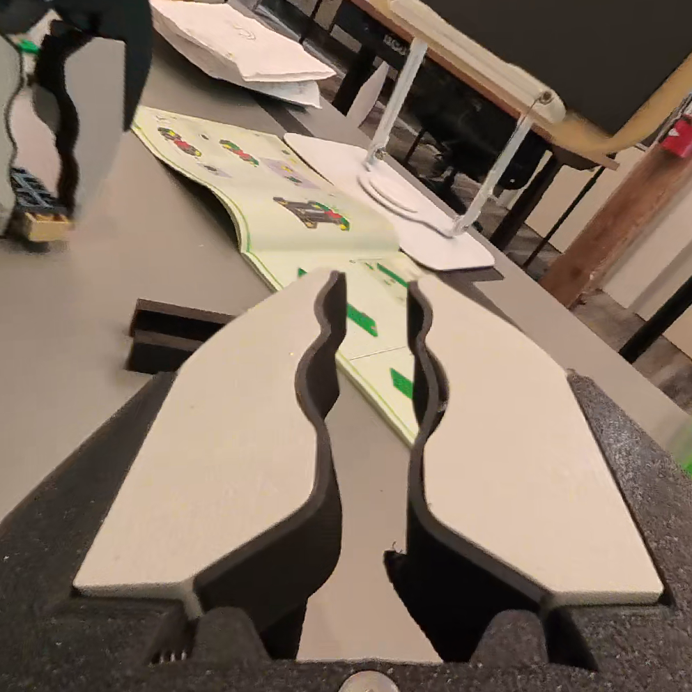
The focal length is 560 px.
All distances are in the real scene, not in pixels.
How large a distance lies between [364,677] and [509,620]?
17 mm

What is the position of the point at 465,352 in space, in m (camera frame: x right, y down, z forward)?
(0.021, 0.001, 0.099)

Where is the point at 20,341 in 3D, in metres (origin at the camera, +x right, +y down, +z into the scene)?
(-0.126, -0.003, 0.226)

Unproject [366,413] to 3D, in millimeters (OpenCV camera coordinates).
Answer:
(12, 35, 298)

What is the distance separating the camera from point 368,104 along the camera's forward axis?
8.761ft

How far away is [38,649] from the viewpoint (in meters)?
0.060

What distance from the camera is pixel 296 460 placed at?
80 mm

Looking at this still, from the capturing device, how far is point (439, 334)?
103mm

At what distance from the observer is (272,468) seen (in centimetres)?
7.9

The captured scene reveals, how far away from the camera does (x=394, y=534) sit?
244mm

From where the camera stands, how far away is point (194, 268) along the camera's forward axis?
0.320 metres

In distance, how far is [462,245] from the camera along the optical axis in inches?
22.94

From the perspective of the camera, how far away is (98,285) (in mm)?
271
